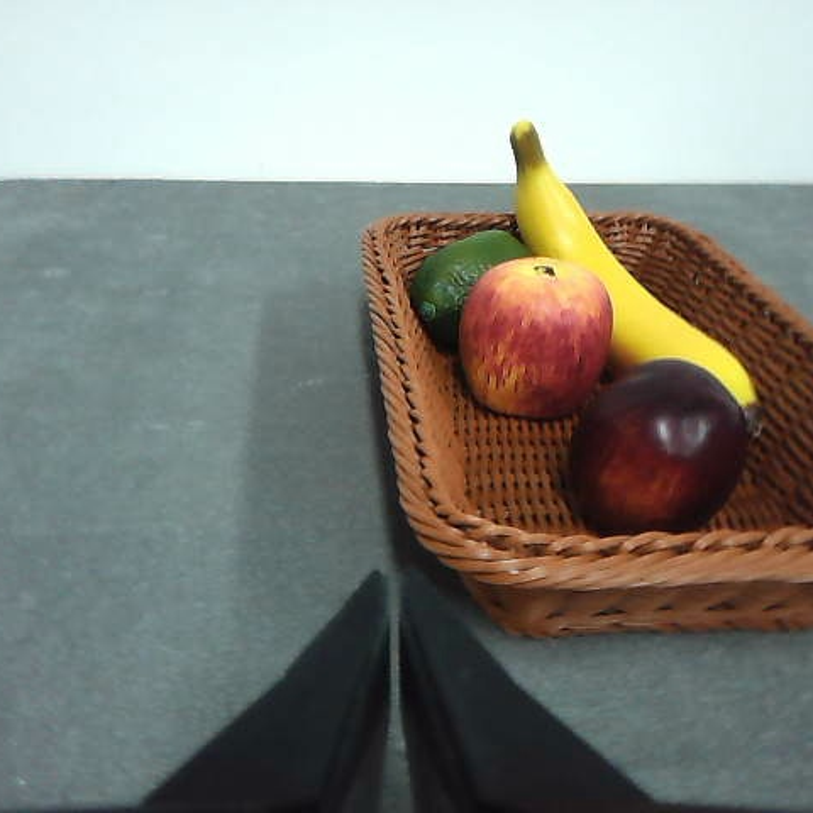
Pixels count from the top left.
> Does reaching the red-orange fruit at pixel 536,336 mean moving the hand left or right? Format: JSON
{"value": "right"}
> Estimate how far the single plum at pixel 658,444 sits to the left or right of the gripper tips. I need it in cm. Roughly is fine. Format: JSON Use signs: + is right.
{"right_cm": 9}
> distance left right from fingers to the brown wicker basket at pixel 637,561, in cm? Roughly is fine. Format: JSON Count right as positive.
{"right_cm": 7}
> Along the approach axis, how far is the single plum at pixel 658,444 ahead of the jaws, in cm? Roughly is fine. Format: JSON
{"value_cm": 14}
